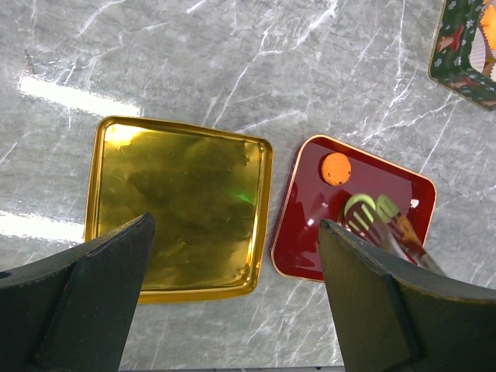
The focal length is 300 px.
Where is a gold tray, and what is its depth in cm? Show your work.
Position in the image: (200, 178)
Edge pixels: (86, 204), (266, 224)
Size in pixels = √((266 - 86)² + (224 - 204)²) = 181 px
True size ≈ 18.3 cm
Depth = focal length × true size / size in pixels = 300 × 18.3 / 181 = 30.3 cm
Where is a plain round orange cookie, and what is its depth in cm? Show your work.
Position in the image: (336, 167)
Edge pixels: (335, 153), (335, 185)
Size in pixels = 185 - 153 = 32 px
True size ≈ 4.0 cm
Depth = focal length × true size / size in pixels = 300 × 4.0 / 32 = 37.5 cm
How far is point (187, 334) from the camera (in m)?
0.328
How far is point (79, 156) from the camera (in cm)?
27.2
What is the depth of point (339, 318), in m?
0.114
